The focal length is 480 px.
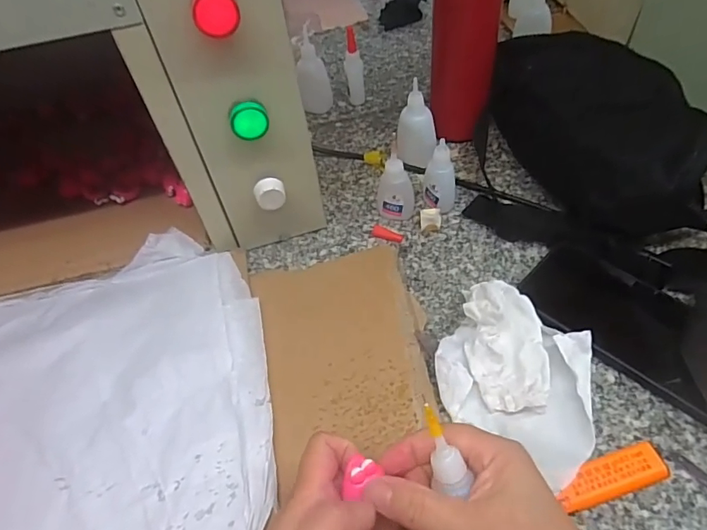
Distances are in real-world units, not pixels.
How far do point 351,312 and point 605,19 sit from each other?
53.7 cm

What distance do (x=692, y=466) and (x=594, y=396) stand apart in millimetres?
67

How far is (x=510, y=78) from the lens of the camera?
0.496m

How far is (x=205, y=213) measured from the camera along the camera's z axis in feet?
1.379

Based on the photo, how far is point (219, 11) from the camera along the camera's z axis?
0.291 metres

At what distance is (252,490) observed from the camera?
0.307 metres

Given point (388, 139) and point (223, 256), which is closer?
point (223, 256)

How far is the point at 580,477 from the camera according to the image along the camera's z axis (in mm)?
301

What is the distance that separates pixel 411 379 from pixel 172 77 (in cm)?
27.0

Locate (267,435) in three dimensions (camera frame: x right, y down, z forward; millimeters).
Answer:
(-59, 116, 328)

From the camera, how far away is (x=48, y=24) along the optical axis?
0.294 meters

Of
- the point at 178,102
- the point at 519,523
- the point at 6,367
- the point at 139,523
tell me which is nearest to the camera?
the point at 519,523

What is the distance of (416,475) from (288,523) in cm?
7.5

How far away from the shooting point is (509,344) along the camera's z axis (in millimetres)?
365

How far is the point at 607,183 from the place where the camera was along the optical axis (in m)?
0.394

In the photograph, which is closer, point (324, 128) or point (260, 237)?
point (260, 237)

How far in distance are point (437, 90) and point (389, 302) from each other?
0.249 meters

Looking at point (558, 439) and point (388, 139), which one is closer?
point (558, 439)

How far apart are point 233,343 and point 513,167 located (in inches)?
13.37

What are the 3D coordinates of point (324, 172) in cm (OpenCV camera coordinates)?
(-3.2, -10.2, 53.2)

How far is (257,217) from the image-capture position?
17.24 inches

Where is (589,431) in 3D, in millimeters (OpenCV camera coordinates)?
(157, 111, 322)

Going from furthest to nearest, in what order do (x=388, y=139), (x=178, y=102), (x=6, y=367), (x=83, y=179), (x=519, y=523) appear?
(x=388, y=139), (x=83, y=179), (x=6, y=367), (x=178, y=102), (x=519, y=523)
